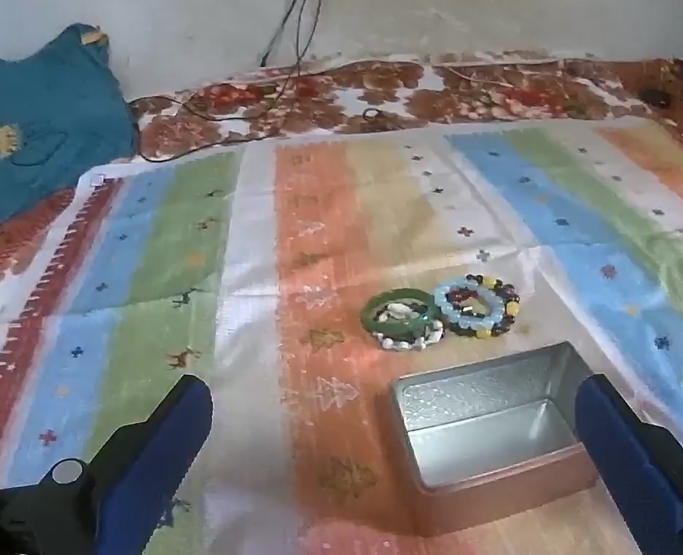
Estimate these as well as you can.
[request] The surface at (337, 76): less than 60 cm from camera? Reply YES or NO.
[reply] NO
[request] So is the surface at (480, 7) further from the camera than 200 cm, would you say? Reply YES or NO.
[reply] NO
[request] Given the surface at (178, 52) and the surface at (377, 386), return the one farther from the camera.
[reply] the surface at (178, 52)
[request] More than 200 cm between the camera and the surface at (457, 157)? Reply YES or NO.
[reply] NO
[request] Using depth, how far is the surface at (457, 157) from the surface at (309, 337)?
[reply] 44.5 cm
[request] Using depth, how far is the surface at (480, 7) from the surface at (377, 386)?
[reply] 101.7 cm
[request] So how far is the surface at (178, 52) from the surface at (566, 475)?
[reply] 116.0 cm
[request] The surface at (309, 337) is how far from the camera?
[reply] 42.2 cm
